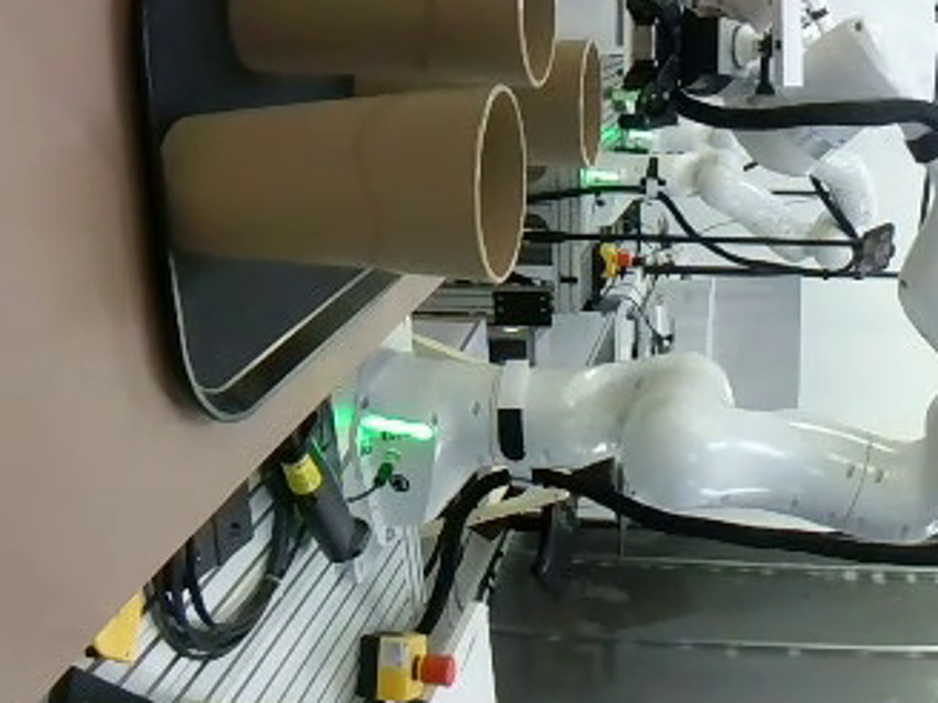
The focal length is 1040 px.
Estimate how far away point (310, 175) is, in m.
0.41
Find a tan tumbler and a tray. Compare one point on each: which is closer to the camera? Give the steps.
Tan tumbler: pixel (396, 181), depth ≈ 40.0 cm
Tray: pixel (244, 321), depth ≈ 54.6 cm
Compare the depths: 40.0 < 54.6
Closer to the camera: tan tumbler
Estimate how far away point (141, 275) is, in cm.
43.9
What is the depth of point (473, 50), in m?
0.46
